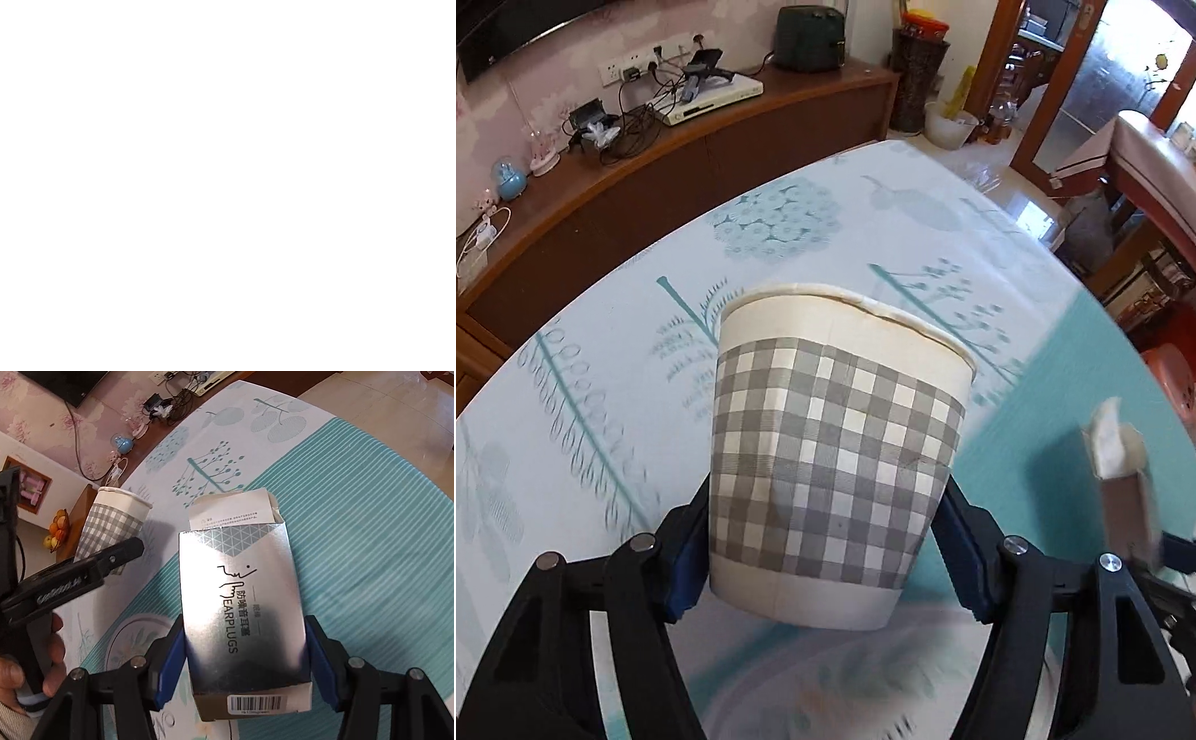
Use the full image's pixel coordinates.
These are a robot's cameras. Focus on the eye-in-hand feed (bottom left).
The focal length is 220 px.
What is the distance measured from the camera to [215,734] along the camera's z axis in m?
0.136

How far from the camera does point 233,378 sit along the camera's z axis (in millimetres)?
852

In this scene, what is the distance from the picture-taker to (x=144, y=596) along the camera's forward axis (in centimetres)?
22.0

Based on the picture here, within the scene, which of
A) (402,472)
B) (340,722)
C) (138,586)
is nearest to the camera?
(340,722)

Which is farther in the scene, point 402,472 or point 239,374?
point 239,374

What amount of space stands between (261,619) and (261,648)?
0.014 metres

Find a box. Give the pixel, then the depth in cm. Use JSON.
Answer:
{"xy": [246, 616], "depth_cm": 10.4}

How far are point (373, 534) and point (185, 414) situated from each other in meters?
1.105

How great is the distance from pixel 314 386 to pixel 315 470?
4.691ft

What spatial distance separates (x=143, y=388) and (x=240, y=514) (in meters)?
1.397

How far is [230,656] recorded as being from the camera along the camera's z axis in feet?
0.322

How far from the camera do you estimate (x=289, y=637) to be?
0.098 m

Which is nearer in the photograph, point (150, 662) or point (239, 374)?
point (150, 662)

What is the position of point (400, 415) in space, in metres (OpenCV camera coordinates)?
(0.869, -0.743, 0.698)

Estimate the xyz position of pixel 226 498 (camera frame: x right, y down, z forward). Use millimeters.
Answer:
(-1, -38, 143)

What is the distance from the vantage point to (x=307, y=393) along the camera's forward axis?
1.033m

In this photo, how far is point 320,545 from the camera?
140 millimetres

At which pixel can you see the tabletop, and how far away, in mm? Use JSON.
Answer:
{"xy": [407, 544], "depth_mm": 107}

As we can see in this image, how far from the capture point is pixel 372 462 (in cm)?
13.3

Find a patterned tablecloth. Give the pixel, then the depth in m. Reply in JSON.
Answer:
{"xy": [372, 515], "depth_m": 0.125}
